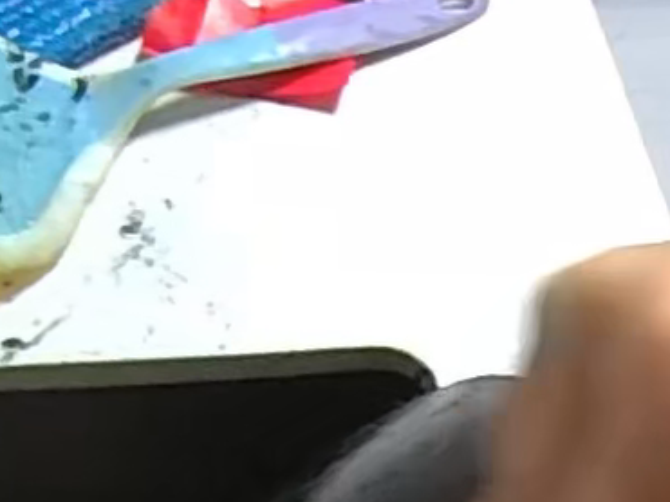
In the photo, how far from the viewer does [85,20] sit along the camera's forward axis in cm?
45.2

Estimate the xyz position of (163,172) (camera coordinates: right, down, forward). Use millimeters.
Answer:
(-62, -28, 428)

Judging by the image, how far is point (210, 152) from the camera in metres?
0.435

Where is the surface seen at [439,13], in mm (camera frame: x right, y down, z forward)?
(42, -95, 478)

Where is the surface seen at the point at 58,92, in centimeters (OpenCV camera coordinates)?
(-10.0, -5.7, 43.2)

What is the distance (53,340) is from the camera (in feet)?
1.227

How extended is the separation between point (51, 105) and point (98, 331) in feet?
0.317

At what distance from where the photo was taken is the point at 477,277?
433 mm

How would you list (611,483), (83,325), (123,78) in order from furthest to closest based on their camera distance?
(123,78)
(83,325)
(611,483)

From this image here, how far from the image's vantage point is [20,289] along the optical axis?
387 mm

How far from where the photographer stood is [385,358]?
384 mm

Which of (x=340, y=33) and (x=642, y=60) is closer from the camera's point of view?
(x=340, y=33)

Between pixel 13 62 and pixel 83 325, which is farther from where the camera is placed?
pixel 13 62

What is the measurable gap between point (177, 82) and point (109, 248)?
7.2cm

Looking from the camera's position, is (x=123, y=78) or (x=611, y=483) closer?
(x=611, y=483)

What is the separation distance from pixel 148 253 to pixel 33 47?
0.099m

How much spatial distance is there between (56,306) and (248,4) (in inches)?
6.63

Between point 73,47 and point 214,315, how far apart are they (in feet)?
0.424

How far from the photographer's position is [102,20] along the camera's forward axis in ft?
1.490

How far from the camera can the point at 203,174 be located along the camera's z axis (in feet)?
1.412

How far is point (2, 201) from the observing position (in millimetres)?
390

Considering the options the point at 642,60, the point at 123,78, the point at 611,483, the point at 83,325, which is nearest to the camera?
the point at 611,483

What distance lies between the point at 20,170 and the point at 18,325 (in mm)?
57
